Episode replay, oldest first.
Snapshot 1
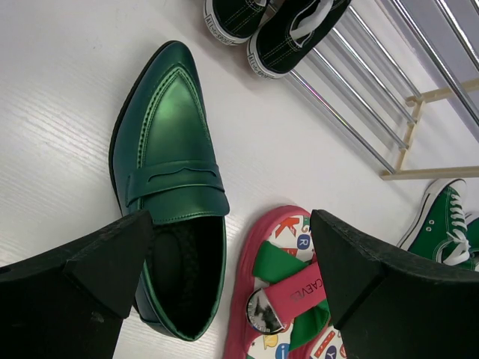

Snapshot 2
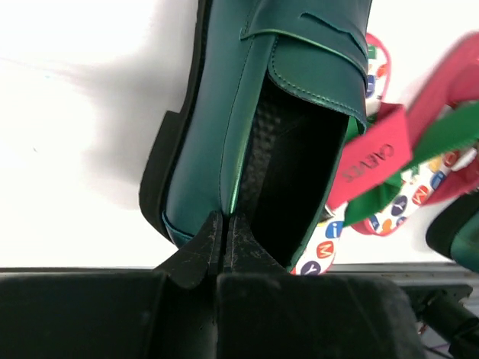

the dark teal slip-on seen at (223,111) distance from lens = 14.9 cm
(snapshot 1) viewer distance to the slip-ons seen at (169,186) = 26.9 cm
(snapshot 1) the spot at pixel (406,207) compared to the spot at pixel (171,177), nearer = the spot at pixel (171,177)
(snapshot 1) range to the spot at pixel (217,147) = 37.8 cm
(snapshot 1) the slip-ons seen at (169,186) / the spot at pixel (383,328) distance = 22.1 cm
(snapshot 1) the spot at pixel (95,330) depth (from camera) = 9.6 cm
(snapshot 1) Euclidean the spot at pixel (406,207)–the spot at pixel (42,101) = 60.9 cm
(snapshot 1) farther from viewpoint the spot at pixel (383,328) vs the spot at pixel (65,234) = the spot at pixel (65,234)
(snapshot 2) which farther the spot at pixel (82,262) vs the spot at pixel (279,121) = the spot at pixel (82,262)
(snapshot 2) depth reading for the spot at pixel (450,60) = 31.5 cm
